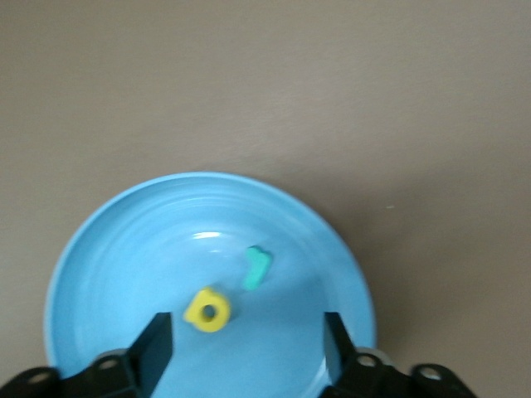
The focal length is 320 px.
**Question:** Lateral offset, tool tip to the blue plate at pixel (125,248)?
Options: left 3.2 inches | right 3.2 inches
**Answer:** left 3.2 inches

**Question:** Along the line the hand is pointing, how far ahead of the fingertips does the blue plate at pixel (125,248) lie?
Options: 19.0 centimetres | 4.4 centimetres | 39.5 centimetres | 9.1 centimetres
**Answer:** 4.4 centimetres

